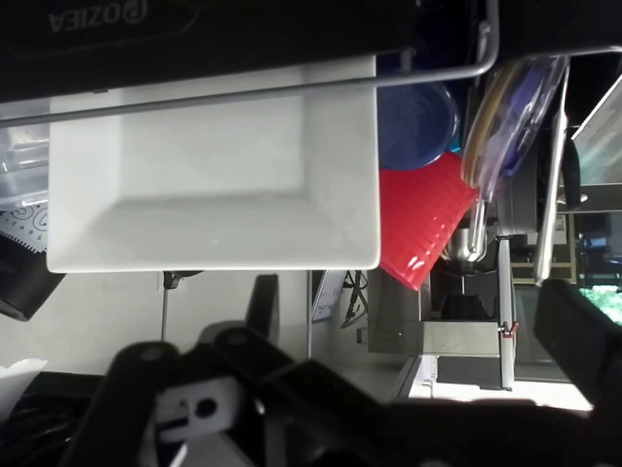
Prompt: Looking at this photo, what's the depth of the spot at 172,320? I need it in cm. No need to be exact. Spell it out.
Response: seventy-four centimetres

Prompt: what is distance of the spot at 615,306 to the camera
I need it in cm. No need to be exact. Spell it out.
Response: four hundred fifty-five centimetres

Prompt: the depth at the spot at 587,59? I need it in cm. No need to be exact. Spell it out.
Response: twenty-four centimetres

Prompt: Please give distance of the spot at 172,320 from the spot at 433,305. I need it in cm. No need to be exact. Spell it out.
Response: one hundred seventeen centimetres

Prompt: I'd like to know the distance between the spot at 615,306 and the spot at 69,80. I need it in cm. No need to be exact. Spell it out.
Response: five hundred thirty-four centimetres

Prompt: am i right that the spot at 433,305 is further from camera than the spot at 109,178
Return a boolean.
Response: true

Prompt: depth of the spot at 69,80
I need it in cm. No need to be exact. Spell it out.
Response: twenty-six centimetres

